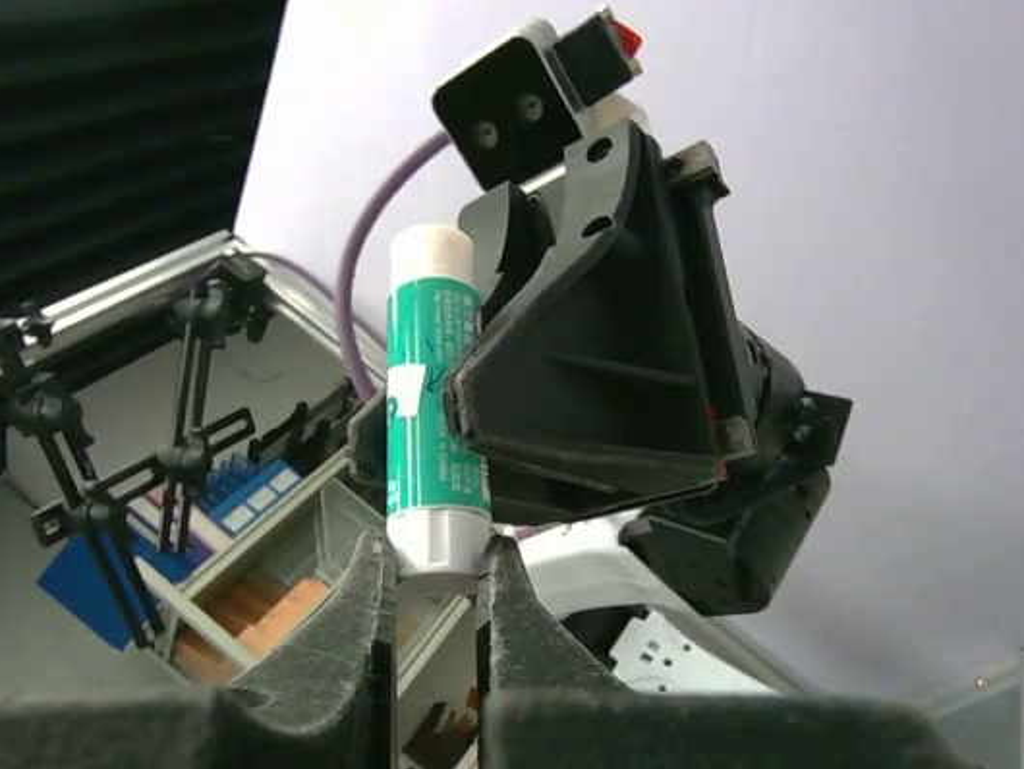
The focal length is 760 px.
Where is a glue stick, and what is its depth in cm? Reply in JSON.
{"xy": [437, 512], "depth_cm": 13.0}
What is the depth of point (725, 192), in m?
0.214
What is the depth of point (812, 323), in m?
0.625
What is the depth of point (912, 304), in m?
0.578
